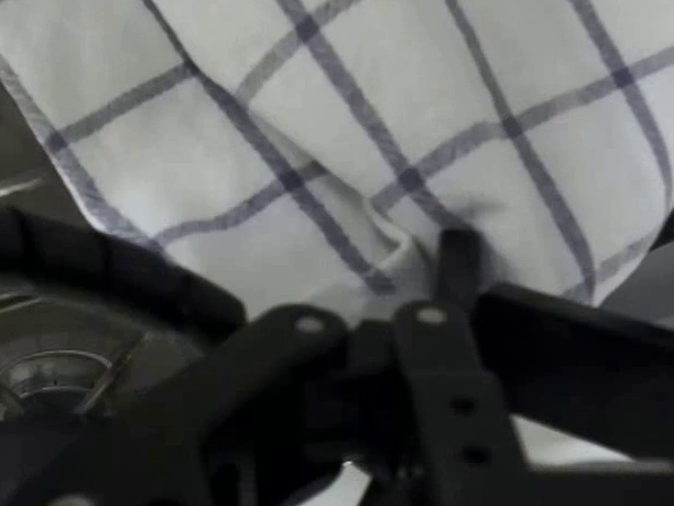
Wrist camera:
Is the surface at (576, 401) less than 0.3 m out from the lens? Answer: yes
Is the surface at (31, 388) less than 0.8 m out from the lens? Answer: yes
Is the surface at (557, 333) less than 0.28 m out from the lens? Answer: yes
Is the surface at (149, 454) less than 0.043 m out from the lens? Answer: no
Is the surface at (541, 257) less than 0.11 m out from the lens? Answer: no
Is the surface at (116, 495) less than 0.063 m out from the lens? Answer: no
